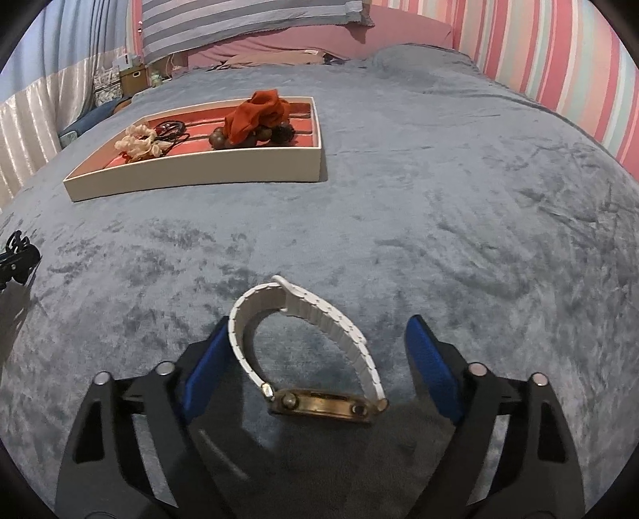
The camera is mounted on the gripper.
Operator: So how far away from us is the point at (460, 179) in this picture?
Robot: around 22.9 cm
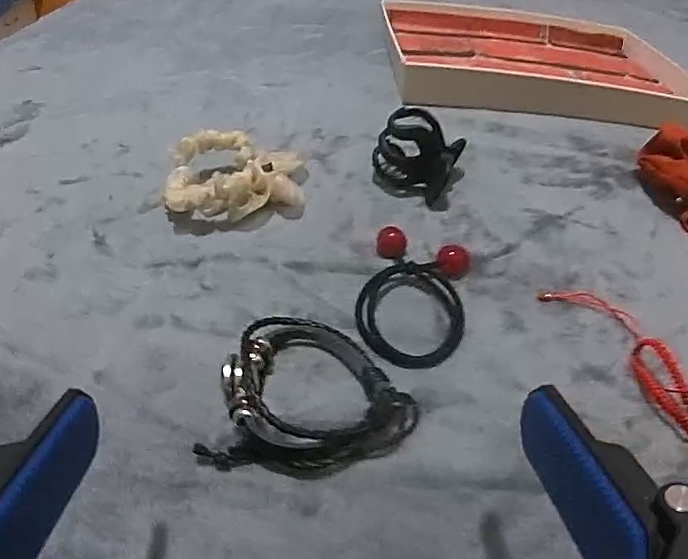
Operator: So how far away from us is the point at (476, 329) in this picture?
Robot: around 22.5 cm
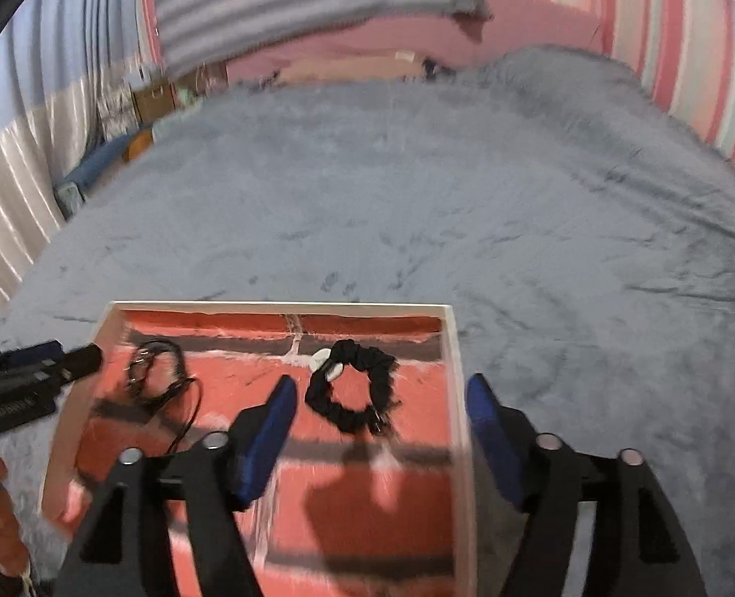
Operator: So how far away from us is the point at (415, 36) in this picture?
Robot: around 107.0 cm
